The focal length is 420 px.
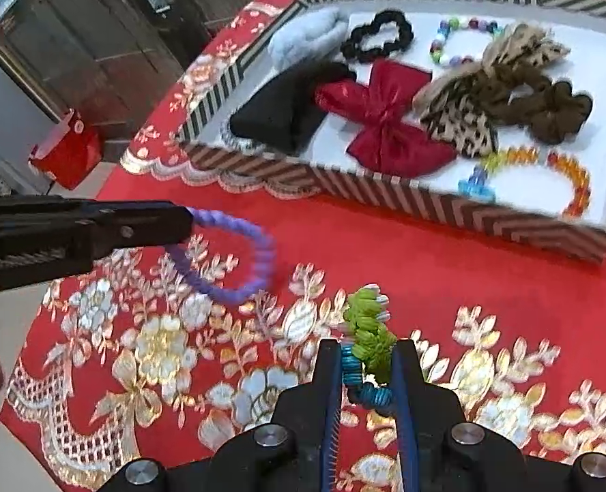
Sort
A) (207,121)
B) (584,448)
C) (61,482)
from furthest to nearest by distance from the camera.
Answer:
(207,121) → (61,482) → (584,448)

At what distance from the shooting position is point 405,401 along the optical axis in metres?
0.093

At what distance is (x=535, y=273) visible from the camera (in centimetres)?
19.7

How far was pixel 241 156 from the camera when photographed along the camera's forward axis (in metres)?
0.291

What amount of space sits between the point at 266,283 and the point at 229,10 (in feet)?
3.586

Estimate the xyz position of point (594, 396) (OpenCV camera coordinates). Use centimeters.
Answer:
(13.5, 7.3, 15.4)

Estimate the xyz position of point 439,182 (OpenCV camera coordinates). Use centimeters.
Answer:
(8.3, -3.9, 24.8)

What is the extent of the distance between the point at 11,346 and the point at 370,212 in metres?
2.270

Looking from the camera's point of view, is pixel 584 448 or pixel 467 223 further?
pixel 467 223

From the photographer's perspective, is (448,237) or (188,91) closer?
(448,237)

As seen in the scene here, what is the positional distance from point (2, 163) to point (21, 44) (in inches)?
31.16

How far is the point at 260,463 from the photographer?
2.86 inches

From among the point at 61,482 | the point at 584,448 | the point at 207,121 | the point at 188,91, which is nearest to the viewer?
the point at 584,448

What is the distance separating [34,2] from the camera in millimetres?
1340

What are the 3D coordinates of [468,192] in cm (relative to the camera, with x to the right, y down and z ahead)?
(9.4, -3.1, 22.7)

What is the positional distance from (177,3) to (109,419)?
4.133 ft

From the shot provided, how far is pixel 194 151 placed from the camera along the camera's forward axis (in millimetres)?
337

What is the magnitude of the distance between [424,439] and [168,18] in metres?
1.413

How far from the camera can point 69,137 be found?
6.963ft

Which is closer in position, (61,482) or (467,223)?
(467,223)

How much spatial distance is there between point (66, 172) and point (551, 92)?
101.09 inches

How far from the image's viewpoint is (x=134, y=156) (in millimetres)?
414

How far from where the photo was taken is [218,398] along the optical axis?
9.53 inches
